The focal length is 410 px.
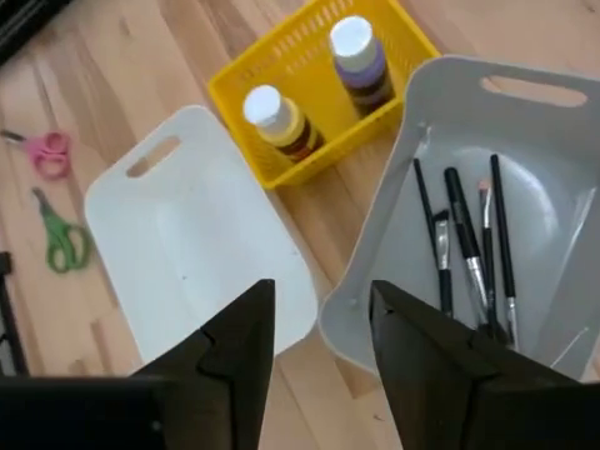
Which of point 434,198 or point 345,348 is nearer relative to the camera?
point 345,348

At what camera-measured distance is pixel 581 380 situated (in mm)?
211

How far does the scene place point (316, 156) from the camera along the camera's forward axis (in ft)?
0.975

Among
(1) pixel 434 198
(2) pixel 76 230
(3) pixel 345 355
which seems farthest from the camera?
(2) pixel 76 230

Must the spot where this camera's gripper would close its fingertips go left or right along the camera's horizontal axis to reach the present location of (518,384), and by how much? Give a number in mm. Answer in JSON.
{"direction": "right", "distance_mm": 23}

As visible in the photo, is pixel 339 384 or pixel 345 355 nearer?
pixel 345 355

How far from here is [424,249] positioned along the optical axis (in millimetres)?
314

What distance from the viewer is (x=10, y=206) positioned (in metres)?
0.479

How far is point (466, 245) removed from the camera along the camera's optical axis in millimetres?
296

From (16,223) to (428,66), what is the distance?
479mm

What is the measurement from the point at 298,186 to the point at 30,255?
33.1 centimetres

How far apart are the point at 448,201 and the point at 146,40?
1.191ft

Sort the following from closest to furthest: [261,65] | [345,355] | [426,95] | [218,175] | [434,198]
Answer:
1. [345,355]
2. [426,95]
3. [434,198]
4. [261,65]
5. [218,175]

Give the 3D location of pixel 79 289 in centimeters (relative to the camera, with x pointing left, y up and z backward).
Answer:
(23.6, -6.9, -42.5)

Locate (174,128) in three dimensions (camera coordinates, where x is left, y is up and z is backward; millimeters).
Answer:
(101, 78, -323)

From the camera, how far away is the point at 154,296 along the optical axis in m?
0.341

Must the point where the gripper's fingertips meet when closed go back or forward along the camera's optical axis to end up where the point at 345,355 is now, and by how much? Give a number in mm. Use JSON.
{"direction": "forward", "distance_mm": 135}

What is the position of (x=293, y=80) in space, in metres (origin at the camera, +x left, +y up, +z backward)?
(0.006, 0.130, -0.368)

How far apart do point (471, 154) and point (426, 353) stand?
0.902 ft

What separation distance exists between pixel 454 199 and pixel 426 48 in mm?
108

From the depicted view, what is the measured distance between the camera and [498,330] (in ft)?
0.916

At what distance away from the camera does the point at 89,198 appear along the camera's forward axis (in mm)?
331

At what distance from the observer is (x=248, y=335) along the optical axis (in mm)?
73

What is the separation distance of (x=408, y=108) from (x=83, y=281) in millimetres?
367

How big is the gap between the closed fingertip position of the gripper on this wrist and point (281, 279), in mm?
240

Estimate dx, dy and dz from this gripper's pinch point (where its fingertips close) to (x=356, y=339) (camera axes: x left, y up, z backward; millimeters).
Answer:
(-32, -60, -172)

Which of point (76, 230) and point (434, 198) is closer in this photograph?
point (434, 198)
